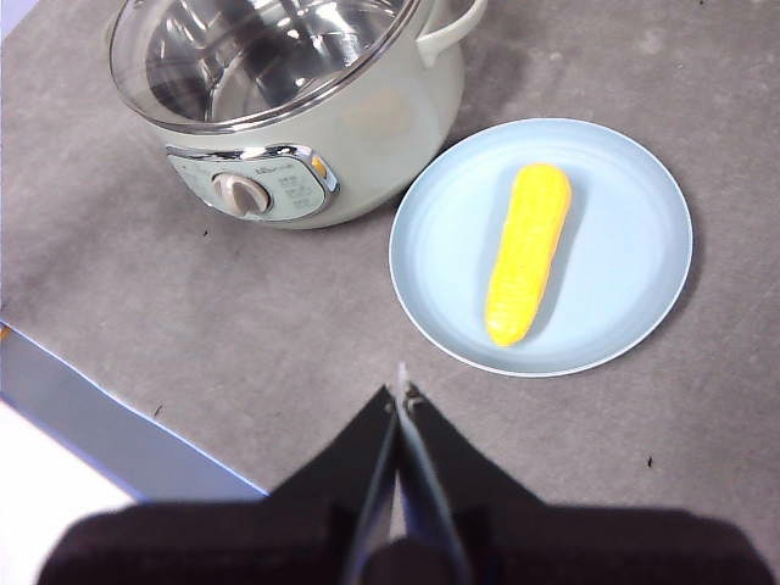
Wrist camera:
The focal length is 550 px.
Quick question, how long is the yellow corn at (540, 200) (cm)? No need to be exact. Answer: Roughly 13 centimeters at its longest.
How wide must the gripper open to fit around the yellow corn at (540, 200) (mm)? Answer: Best guess: 35 millimeters.
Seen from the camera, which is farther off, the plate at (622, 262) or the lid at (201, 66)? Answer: I think the lid.
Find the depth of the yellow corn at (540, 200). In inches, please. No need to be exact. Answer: Looks like 14 inches.
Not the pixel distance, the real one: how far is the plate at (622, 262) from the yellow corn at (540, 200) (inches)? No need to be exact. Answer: That's roughly 3 inches.
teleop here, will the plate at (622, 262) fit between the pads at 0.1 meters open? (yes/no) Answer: No
